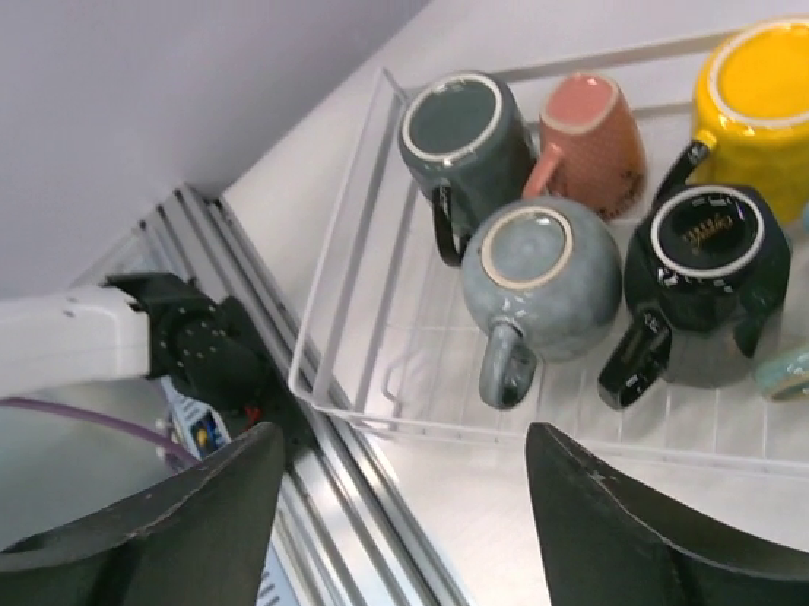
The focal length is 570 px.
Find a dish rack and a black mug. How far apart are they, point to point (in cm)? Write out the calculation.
Dish rack: at (396, 343), depth ≈ 49.6 cm
Black mug: at (707, 259), depth ≈ 25.7 cm
Gap in the image plane ≈ 15.3 cm
Depth gap = 49.6 - 25.7 = 23.9 cm
Total distance = √(gap in the image plane² + depth gap²) = √(15.3² + 23.9²) = 28.4 cm
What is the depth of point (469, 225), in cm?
41.8
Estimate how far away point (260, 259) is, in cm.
60.6
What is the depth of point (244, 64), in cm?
64.7
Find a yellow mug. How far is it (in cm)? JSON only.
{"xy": [783, 91], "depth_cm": 29.4}
